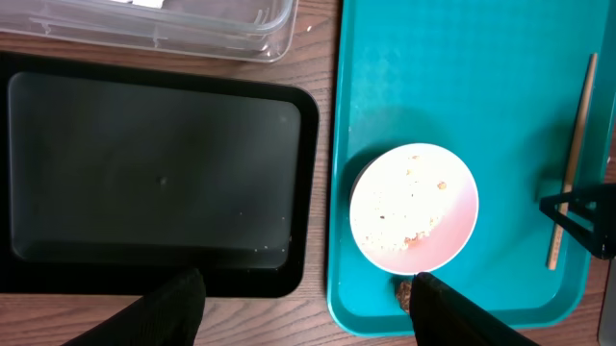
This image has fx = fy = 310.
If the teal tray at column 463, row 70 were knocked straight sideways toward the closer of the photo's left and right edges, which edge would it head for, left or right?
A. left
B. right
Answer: B
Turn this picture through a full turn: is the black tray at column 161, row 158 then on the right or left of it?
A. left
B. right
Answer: A
